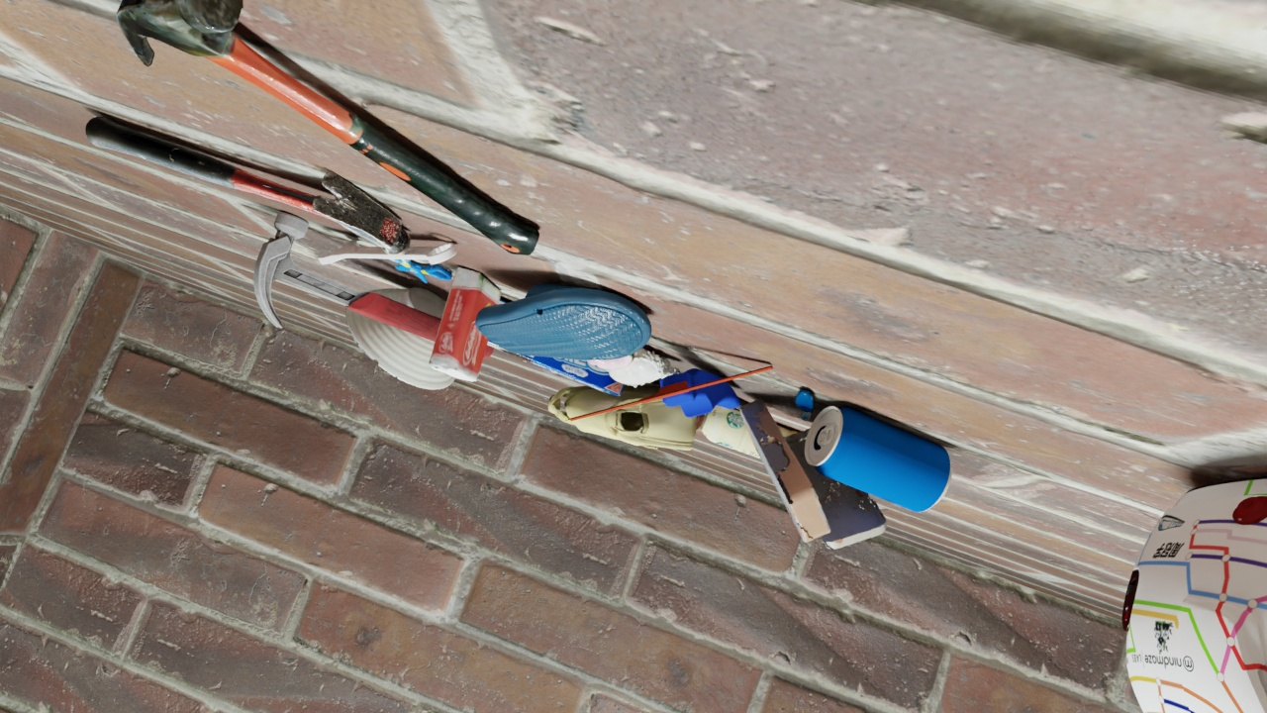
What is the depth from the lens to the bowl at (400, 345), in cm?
123.3
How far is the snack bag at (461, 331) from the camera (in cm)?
101.3
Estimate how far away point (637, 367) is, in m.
1.058
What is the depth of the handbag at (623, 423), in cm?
124.0
